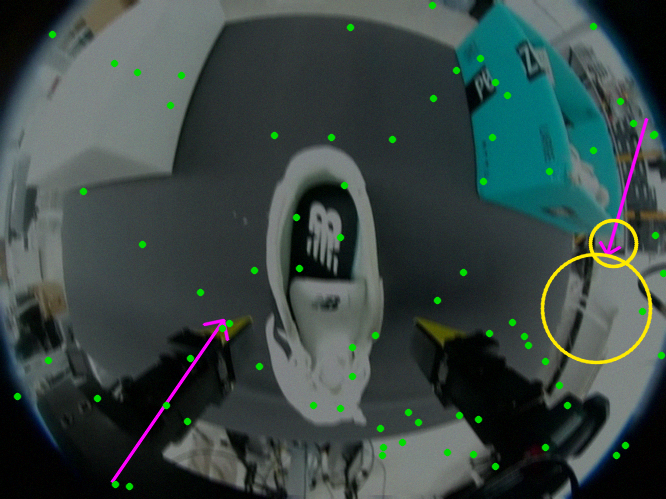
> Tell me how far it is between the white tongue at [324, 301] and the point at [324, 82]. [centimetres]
25.6
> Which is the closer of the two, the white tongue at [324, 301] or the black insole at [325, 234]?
white tongue
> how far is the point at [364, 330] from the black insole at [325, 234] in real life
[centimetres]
8.5
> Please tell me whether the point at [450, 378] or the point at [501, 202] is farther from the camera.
point at [501, 202]
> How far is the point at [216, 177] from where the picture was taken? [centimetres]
22.2
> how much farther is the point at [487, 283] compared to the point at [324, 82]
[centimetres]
3.6
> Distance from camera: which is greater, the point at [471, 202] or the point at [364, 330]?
point at [471, 202]
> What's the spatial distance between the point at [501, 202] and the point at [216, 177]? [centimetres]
36.9
